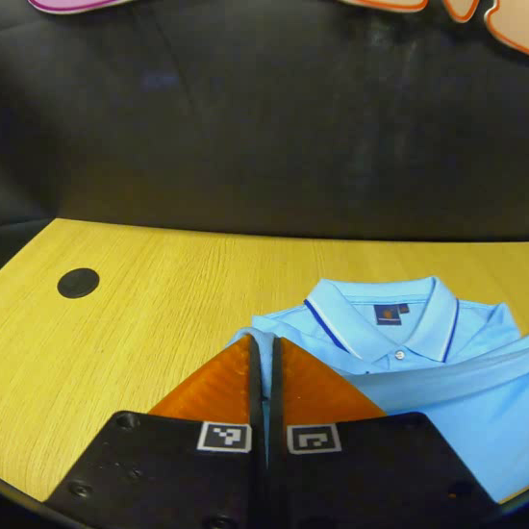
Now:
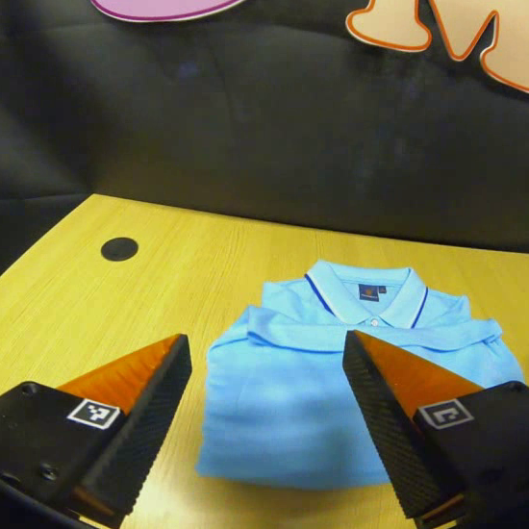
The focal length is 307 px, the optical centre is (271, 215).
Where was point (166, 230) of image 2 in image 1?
[134, 255]
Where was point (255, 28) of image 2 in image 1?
[211, 0]
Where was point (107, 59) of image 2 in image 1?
[48, 60]
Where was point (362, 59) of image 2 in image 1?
[345, 25]
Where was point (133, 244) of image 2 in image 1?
[93, 276]
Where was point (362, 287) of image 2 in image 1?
[378, 308]
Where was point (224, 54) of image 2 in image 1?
[177, 35]
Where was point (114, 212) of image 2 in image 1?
[75, 238]
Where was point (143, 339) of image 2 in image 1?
[105, 393]
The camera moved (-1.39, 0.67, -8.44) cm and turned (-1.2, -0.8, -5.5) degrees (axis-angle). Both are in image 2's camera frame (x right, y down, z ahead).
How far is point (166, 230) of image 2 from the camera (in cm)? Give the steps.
Same point in image 1: (134, 255)
Lens distortion: too large to triangulate
Estimated depth ~ 42.2 cm
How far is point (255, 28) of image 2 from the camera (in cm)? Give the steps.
Same point in image 1: (211, 0)
Lens distortion: too large to triangulate
Estimated depth ~ 31.5 cm
